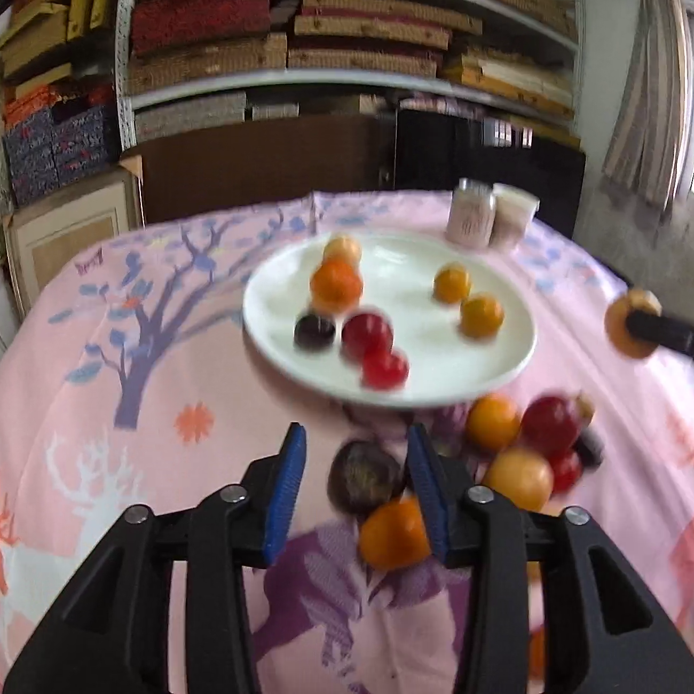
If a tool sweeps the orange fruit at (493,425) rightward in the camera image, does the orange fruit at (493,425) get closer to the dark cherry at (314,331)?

no

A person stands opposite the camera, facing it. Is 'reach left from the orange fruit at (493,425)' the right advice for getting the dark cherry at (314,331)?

no

